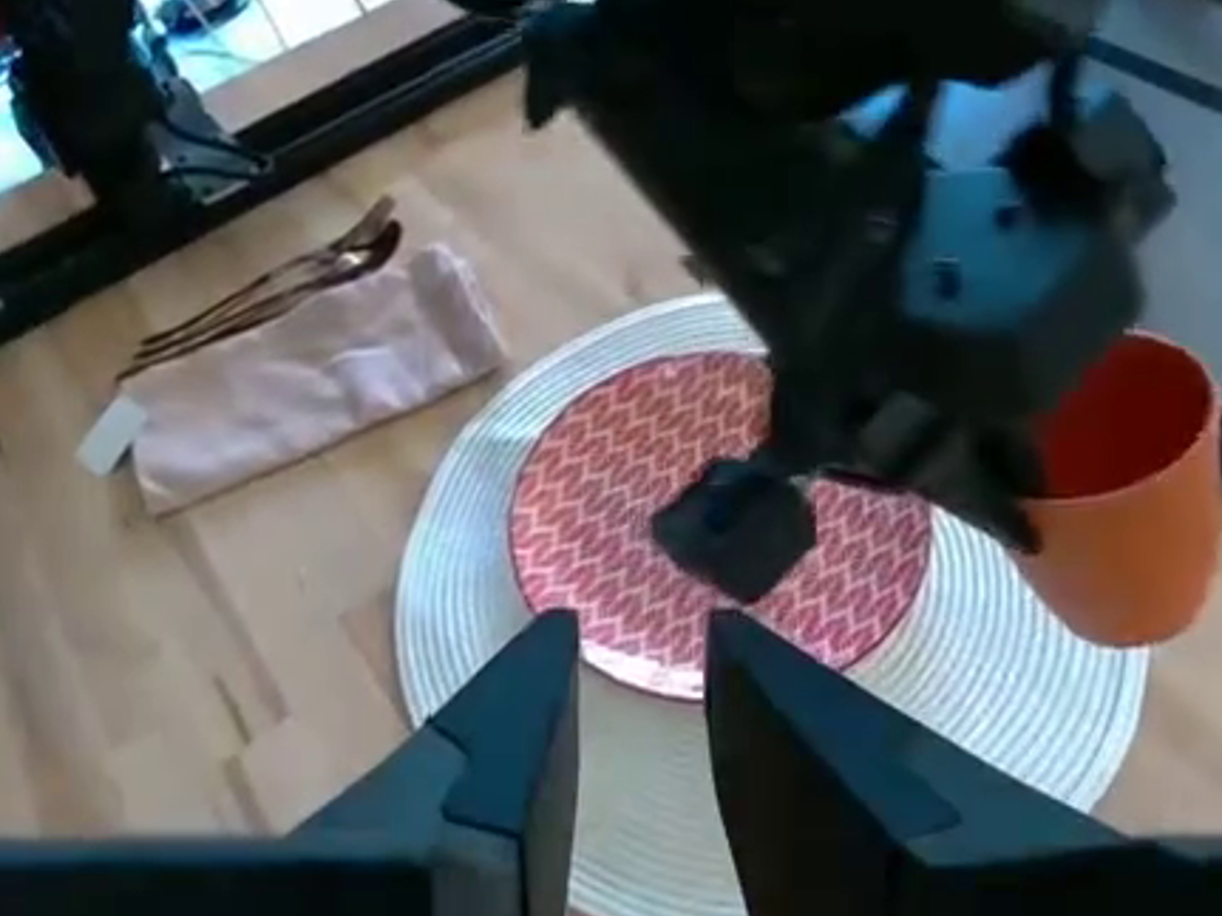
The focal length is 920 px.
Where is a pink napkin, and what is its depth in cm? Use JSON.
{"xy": [307, 372], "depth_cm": 59.1}
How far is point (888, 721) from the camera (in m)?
0.08
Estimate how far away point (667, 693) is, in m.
0.42
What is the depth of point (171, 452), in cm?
56.7
